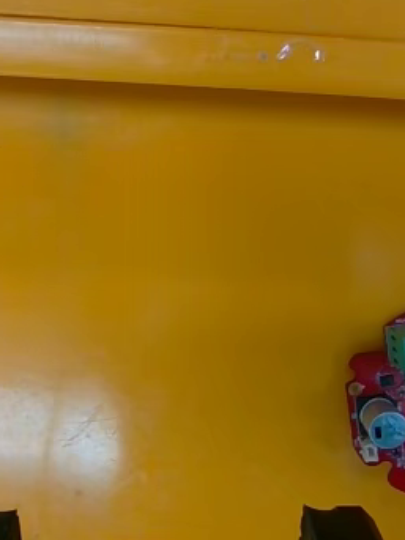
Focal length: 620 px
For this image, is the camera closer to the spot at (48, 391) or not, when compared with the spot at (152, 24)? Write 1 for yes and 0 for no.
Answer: 0
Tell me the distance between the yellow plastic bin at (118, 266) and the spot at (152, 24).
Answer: 113 millimetres
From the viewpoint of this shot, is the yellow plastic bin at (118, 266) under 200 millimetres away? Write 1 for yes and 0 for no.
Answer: 0
